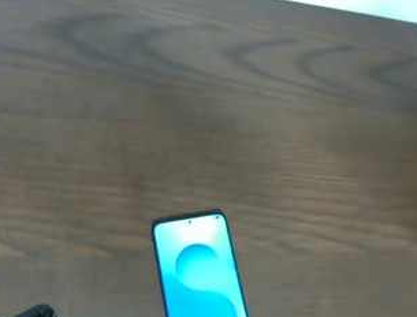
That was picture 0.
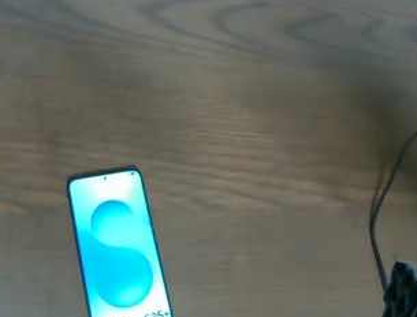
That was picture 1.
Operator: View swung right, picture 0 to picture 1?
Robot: yes
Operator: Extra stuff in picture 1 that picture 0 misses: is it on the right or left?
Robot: right
